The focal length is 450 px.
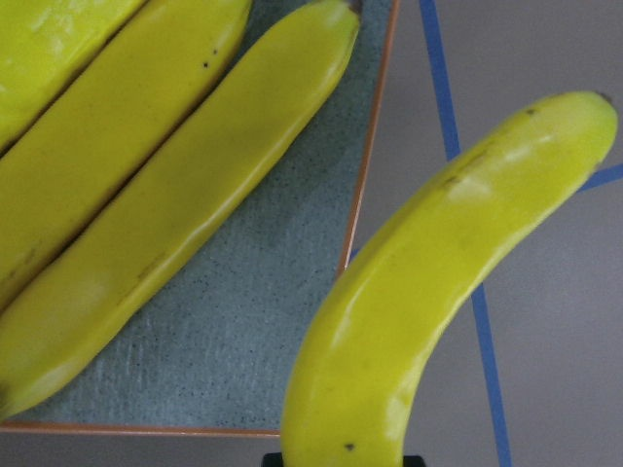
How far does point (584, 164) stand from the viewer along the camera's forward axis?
138 millimetres

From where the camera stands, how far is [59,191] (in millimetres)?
163

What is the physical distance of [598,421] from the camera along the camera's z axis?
350mm

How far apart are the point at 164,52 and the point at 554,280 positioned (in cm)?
28.8

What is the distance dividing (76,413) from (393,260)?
14.9 cm

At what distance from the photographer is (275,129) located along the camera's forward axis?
17.4 centimetres

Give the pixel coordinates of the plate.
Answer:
(244,330)

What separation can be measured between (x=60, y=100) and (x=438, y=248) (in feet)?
0.464

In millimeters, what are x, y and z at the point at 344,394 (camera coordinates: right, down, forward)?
(9, 44, 124)

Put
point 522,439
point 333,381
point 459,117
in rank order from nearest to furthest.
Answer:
point 333,381 → point 459,117 → point 522,439

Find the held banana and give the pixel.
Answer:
[427, 293]

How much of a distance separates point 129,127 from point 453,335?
9.17 inches

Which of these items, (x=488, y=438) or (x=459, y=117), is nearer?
(x=459, y=117)

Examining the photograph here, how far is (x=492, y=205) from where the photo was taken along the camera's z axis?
5.17 inches

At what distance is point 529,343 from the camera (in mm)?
318

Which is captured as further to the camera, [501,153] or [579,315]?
[579,315]

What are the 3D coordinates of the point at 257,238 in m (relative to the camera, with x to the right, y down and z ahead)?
(-0.025, 0.002, 0.208)

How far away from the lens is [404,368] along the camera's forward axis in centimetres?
12.8

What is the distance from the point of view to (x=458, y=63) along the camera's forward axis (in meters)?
0.271
